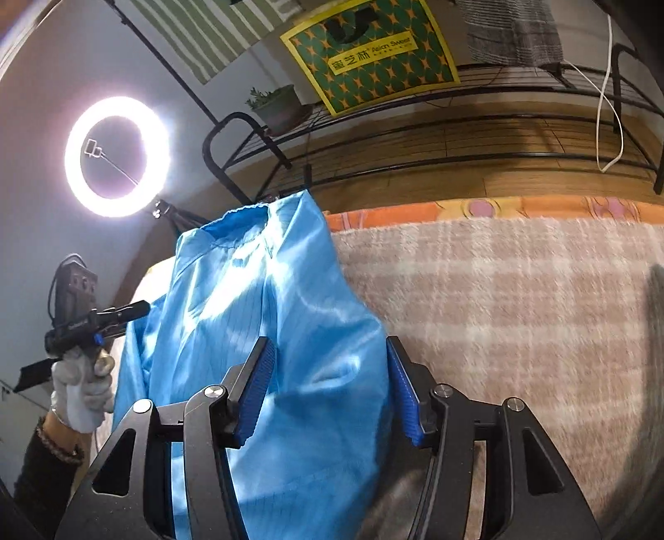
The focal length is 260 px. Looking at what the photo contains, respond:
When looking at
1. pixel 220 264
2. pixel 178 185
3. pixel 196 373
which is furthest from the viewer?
pixel 178 185

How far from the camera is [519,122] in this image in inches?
20.47

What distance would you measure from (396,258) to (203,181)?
1.874m

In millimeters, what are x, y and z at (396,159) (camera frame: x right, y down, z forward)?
(213, -356, 696)

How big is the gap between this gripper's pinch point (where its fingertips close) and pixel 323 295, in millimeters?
27

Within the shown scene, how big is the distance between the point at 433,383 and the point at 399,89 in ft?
1.907

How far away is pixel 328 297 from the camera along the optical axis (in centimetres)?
12.7

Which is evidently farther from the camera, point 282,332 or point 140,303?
point 140,303

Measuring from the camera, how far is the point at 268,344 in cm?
11.6

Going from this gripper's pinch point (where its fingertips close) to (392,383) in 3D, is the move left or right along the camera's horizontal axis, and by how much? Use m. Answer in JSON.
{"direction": "right", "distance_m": 0.027}

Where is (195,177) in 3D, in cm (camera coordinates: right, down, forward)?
(-96.6, -73.0, 160.7)

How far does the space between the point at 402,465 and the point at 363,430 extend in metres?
0.025

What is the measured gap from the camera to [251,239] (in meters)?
0.213

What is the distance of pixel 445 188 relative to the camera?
1.834 ft

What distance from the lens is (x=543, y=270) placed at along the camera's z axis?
0.302 ft

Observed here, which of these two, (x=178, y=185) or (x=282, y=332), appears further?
(x=178, y=185)

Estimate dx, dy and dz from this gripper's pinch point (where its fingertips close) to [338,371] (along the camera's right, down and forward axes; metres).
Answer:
(0.004, 0.005, -0.022)

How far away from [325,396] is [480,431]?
0.065 metres

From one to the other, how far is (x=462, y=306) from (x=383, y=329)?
4.0 cm

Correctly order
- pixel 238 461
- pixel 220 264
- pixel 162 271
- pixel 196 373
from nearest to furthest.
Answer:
pixel 238 461 < pixel 196 373 < pixel 220 264 < pixel 162 271

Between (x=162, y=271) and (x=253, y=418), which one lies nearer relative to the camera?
(x=253, y=418)

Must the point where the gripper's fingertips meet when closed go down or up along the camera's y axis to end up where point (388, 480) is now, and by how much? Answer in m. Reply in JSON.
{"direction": "down", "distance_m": 0.051}

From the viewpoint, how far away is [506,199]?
0.401 feet

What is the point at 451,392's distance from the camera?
0.074 m

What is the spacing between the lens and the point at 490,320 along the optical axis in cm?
9.8

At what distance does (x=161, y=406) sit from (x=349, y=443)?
0.076 metres

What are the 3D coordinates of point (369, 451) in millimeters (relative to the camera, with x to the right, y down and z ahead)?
(18, 71, 86)
